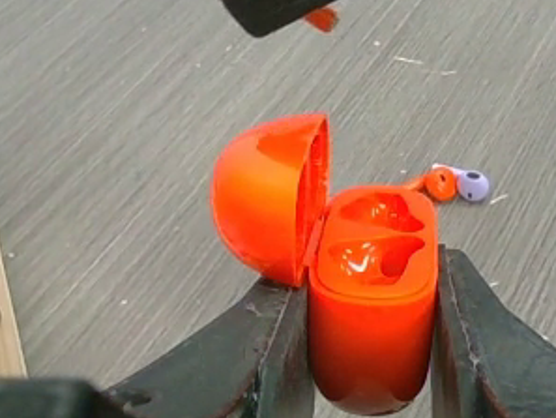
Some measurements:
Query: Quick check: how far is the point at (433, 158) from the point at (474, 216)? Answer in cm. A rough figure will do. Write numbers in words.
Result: Four centimetres
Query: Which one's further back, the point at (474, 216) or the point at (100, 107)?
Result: The point at (100, 107)
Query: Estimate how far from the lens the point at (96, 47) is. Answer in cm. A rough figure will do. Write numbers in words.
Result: Forty-eight centimetres
